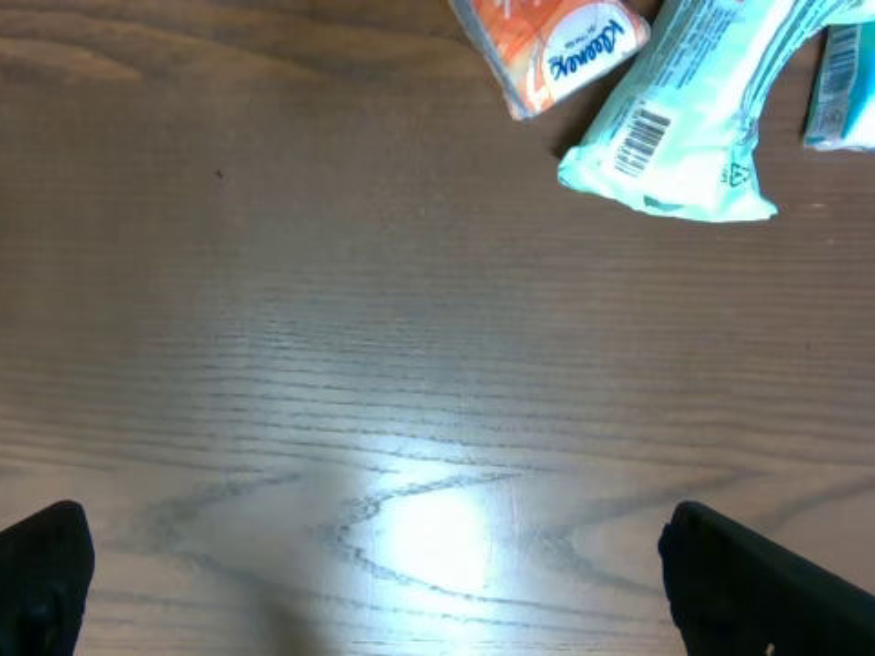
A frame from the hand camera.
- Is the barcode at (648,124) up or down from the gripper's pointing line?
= up
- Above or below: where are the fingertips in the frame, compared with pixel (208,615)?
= above
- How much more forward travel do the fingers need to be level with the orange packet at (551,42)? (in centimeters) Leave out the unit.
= 16.1
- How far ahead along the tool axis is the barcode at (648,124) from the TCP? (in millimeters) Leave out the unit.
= 157
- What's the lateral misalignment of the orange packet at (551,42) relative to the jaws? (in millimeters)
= 64 to the right
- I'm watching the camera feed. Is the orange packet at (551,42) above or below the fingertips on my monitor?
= above
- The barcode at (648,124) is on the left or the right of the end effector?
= right
